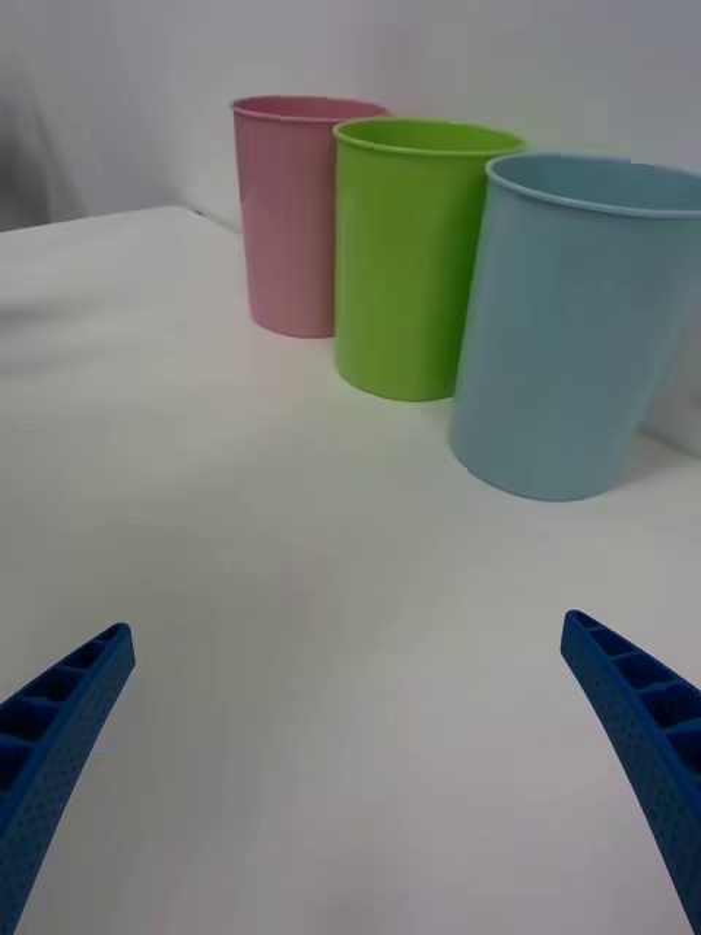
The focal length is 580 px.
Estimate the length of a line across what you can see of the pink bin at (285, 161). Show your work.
Physical size ~ 25.4 cm
Edge pixels: (257, 321), (312, 97)
Apparent size = sqrt((312 - 257)**2 + (321 - 97)**2) = 231 px
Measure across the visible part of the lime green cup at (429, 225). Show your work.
Physical size ~ 26.5 cm
Edge pixels: (429, 121), (429, 399)
Apparent size = 399 - 121 = 278 px
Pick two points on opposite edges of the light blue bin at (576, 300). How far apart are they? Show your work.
Physical size ~ 26.5 cm
Edge pixels: (556, 499), (604, 158)
Apparent size = sqrt((604 - 556)**2 + (499 - 158)**2) = 344 px
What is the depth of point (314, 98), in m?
0.634
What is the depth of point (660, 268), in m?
0.335
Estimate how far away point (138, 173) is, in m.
1.160
